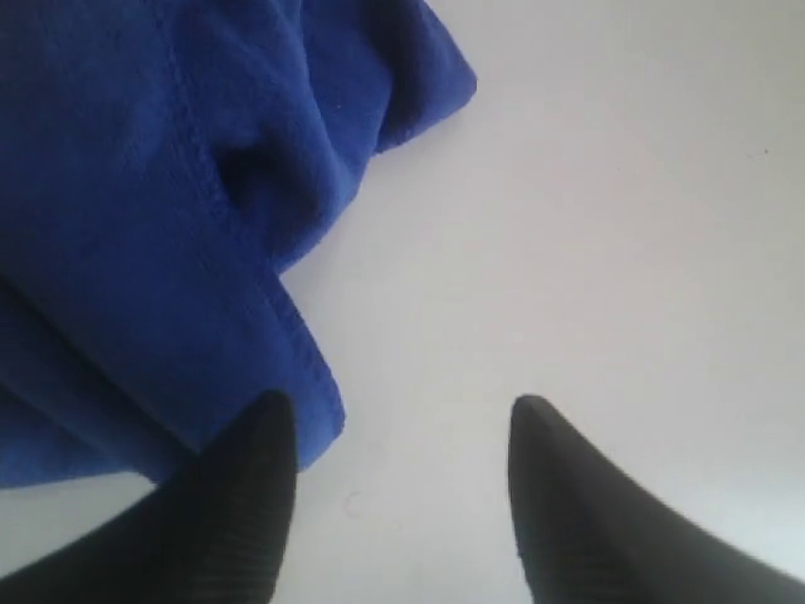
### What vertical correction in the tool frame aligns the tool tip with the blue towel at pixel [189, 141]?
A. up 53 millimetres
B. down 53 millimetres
A. up 53 millimetres

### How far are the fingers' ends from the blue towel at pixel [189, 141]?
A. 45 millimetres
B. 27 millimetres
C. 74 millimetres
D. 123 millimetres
C. 74 millimetres

